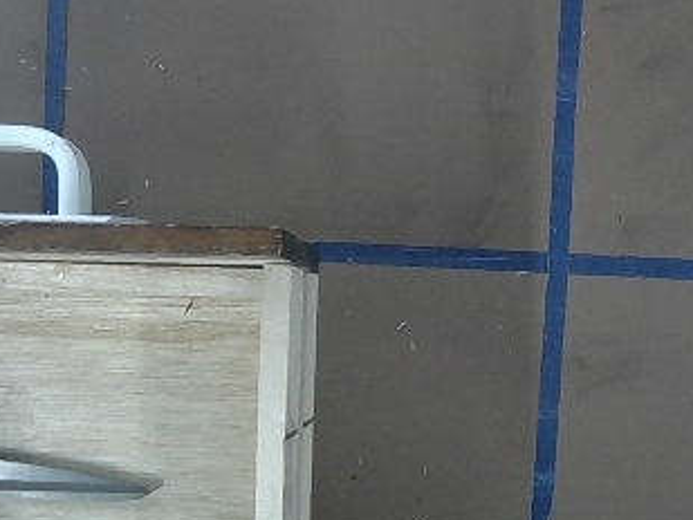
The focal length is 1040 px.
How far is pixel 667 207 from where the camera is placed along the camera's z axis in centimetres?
47.8

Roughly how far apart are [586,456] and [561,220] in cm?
11.3

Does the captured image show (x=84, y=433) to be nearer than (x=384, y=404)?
Yes

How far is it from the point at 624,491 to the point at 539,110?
18.5 cm

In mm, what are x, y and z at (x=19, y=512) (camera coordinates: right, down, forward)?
(-121, 94, 392)

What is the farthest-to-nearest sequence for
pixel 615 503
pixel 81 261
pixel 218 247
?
pixel 615 503 → pixel 81 261 → pixel 218 247

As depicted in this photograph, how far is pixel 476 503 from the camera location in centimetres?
49.2

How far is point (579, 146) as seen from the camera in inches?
19.01

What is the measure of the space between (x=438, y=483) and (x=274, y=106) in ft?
0.640

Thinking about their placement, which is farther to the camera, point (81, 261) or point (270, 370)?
point (81, 261)

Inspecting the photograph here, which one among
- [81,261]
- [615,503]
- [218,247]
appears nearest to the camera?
[218,247]

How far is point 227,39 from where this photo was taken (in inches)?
19.75

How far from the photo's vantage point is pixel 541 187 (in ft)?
1.592

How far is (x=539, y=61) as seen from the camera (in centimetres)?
48.4

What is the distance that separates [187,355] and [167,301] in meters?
0.021

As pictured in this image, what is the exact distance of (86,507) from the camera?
1.276 ft

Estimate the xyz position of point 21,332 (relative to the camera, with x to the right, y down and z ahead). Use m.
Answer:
(-0.120, 0.027, 0.398)

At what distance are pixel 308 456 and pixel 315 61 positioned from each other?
0.639 ft

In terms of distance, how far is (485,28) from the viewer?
0.487 m

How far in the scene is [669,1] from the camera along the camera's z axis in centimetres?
47.7

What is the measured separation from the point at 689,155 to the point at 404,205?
13.5 centimetres

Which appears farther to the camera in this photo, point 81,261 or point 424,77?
point 424,77

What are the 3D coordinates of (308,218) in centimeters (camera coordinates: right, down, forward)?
(-1.8, -1.9, 49.9)
